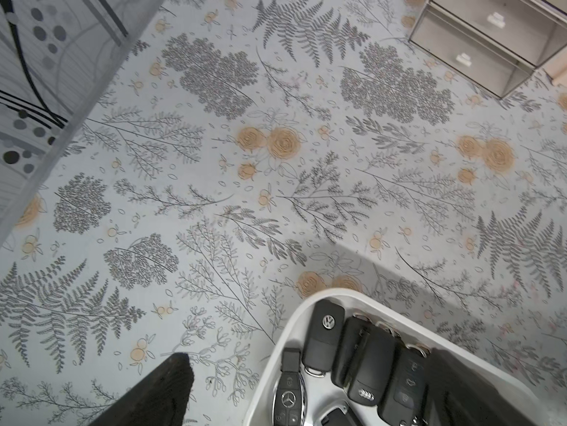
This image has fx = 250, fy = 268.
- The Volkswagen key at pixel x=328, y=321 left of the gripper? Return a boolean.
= false
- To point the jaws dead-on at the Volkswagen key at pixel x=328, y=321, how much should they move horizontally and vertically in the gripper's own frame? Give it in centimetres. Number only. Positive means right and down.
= (2.4, 11.4)
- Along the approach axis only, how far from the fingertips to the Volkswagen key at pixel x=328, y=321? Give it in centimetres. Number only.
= 12.3
